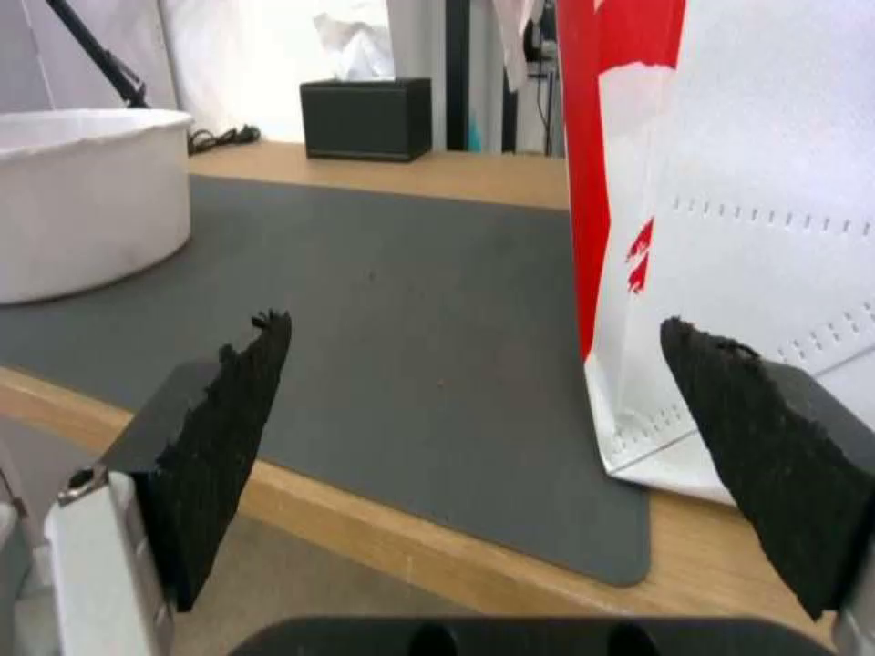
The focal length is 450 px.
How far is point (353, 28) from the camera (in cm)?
76.4
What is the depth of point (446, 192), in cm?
61.6
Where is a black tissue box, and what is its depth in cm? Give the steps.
Position in the image: (378, 119)
Edges: (303, 122), (431, 119)
Size in pixels = sqrt((431 - 303)^2 + (122 - 119)^2) = 128 px
True size: about 22.7 cm
Depth = focal length * true size / size in pixels = 450 * 22.7 / 128 = 79.8 cm
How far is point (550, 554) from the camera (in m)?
0.193
